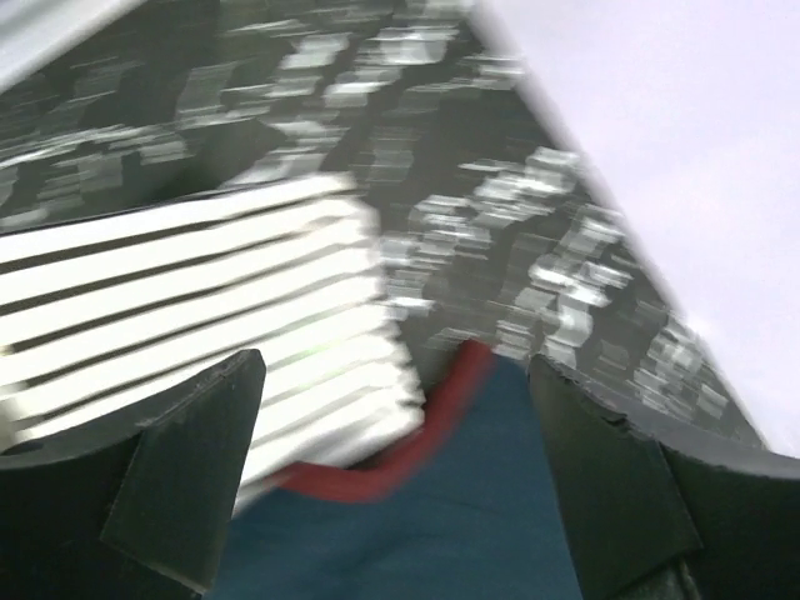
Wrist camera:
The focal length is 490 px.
After mirroring the image top-to-bottom, is the striped cloth near (120, 305) on the left or right side?
left

Suppose you stand behind the camera facing the same way. Which shoulder, right or left, is the striped cloth near (120, 305) farther from?
right

